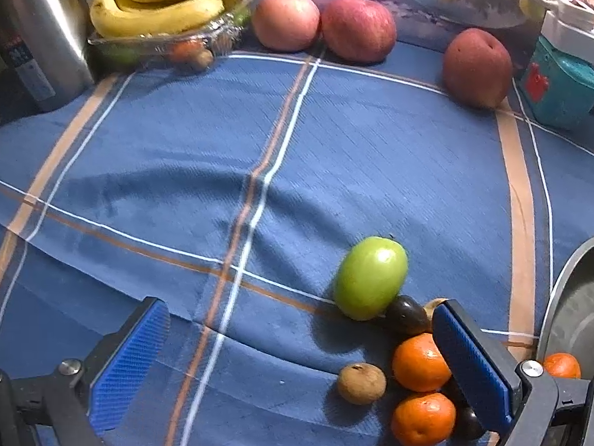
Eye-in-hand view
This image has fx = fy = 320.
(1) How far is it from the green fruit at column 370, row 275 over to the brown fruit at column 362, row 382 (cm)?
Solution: Roughly 6.1 centimetres.
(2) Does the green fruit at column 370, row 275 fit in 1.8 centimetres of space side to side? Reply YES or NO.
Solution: NO.
